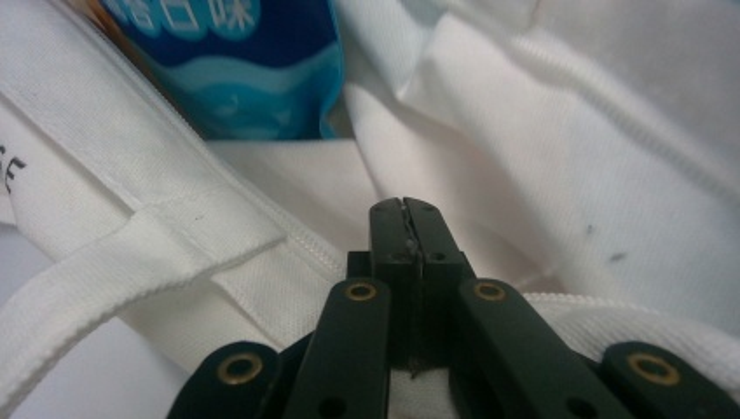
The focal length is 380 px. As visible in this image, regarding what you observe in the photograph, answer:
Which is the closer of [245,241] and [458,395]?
[458,395]

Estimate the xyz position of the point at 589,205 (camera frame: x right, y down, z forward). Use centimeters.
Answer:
(7.4, -0.2, 12.7)

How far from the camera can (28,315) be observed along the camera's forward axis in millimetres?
80

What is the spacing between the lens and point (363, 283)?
2.98 inches

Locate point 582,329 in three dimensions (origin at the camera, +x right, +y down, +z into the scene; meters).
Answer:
(0.043, 0.024, 0.075)

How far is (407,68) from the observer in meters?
0.160

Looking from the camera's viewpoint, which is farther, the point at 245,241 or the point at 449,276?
the point at 245,241

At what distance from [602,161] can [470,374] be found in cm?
9.7

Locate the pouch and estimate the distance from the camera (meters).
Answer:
(253,70), 0.127 meters

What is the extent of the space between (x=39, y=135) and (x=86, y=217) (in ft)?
0.091

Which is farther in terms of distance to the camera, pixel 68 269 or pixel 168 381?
pixel 168 381

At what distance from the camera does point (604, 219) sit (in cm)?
12.5

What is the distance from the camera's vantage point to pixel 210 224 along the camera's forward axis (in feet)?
0.335

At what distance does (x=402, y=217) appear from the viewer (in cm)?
10.2

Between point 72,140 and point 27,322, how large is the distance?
1.92 inches

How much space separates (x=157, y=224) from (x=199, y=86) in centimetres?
5.4

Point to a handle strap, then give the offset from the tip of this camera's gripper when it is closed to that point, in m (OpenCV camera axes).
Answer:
[131,262], offset (-0.065, 0.004, -0.023)

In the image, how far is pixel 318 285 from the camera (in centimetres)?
11.0

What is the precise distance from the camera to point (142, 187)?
0.103 m
